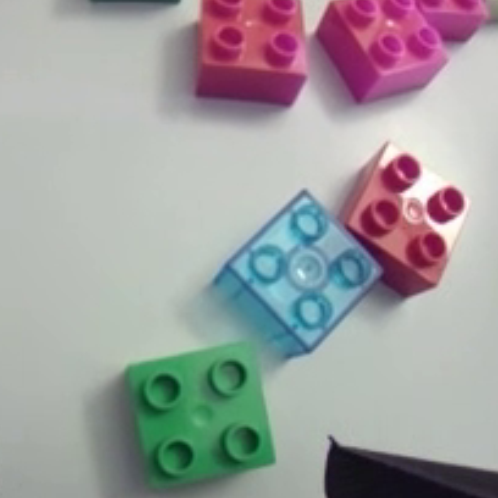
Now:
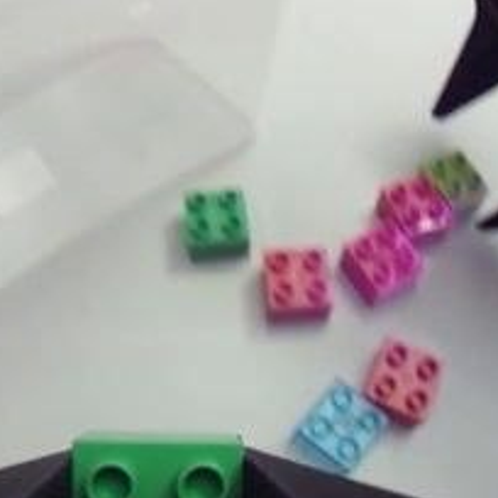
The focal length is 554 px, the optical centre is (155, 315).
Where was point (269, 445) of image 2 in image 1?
[183, 285]
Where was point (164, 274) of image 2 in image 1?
[52, 12]
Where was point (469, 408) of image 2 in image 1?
[491, 279]
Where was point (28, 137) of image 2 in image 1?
out of view
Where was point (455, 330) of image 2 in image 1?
[479, 162]
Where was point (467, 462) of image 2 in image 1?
[480, 359]
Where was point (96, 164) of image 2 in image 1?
out of view
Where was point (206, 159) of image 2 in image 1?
out of view
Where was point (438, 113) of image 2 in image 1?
out of view
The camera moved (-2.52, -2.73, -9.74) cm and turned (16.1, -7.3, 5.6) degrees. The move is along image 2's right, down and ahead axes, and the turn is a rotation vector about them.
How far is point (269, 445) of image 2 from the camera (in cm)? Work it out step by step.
Same point in image 1: (183, 285)
Lens distortion: too large to triangulate
Depth ≈ 24.7 cm
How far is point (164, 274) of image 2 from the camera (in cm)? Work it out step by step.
Same point in image 1: (52, 12)
Lens distortion: too large to triangulate
Depth ≈ 29.0 cm
